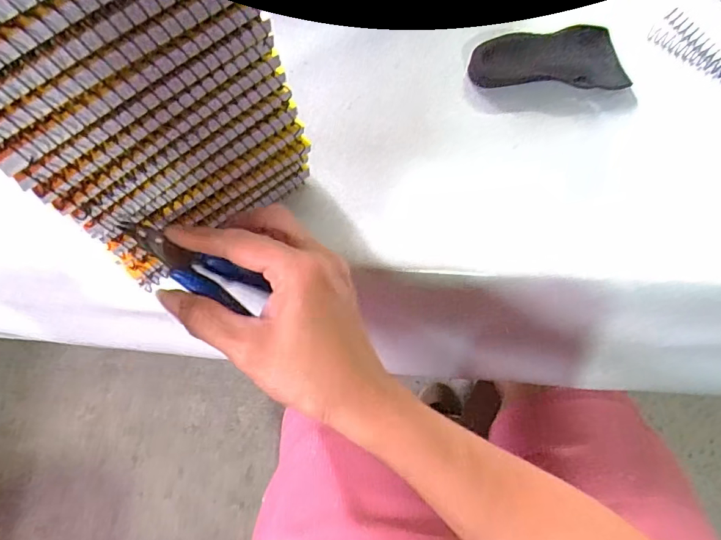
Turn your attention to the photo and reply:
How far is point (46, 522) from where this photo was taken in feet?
3.026

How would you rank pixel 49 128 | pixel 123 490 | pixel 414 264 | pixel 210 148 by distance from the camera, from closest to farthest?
pixel 49 128 < pixel 210 148 < pixel 414 264 < pixel 123 490

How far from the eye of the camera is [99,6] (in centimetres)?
16.8

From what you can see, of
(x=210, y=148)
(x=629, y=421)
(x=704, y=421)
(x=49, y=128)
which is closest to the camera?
(x=49, y=128)

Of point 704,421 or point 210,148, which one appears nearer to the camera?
point 210,148

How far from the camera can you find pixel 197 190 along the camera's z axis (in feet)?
0.866

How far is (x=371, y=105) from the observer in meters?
0.352

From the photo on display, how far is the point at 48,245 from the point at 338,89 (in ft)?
1.039

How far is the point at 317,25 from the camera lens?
1.211 feet

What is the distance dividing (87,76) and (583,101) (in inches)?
12.79

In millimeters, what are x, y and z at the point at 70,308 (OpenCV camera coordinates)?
(-282, 37, 460)

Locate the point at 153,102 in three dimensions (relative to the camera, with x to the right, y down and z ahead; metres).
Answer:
(-0.090, -0.073, 0.206)

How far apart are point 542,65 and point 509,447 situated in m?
0.344

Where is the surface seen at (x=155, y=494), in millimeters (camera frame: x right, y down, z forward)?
(-419, 459, 967)

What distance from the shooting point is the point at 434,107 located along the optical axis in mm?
352

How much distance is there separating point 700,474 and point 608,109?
1.078 m

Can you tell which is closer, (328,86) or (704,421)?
(328,86)

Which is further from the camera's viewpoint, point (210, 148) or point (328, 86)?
point (328, 86)

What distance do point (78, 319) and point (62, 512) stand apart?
0.707 metres

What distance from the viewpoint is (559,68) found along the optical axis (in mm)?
354

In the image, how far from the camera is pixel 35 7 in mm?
155

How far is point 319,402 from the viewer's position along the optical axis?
21.4 cm

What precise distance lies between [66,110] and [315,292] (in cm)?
12.2
